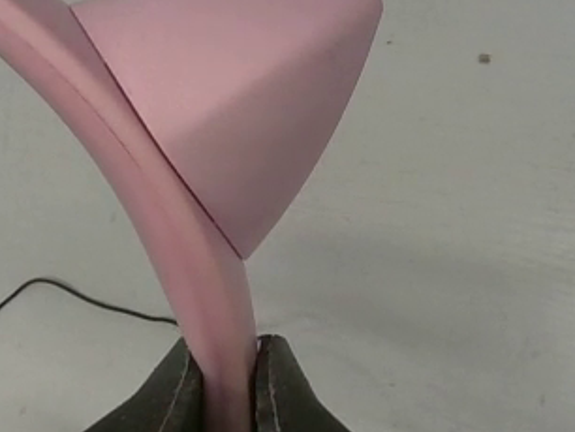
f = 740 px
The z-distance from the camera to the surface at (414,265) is 39.9 cm.
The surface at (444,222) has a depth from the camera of 39.6 cm.
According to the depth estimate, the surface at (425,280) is 39.5 cm from the camera.
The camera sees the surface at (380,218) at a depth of 41.2 cm.
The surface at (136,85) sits 11.1 cm from the camera.
